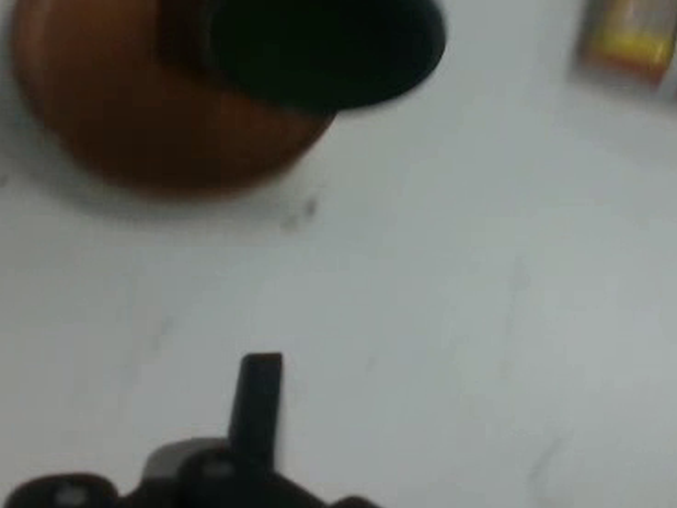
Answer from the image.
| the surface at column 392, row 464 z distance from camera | 45.1 centimeters. |
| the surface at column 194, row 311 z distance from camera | 46.0 centimeters. |
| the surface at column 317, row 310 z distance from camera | 46.9 centimeters. |
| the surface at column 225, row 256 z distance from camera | 47.0 centimeters. |
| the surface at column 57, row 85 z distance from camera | 47.6 centimeters. |
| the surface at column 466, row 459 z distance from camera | 45.7 centimeters. |
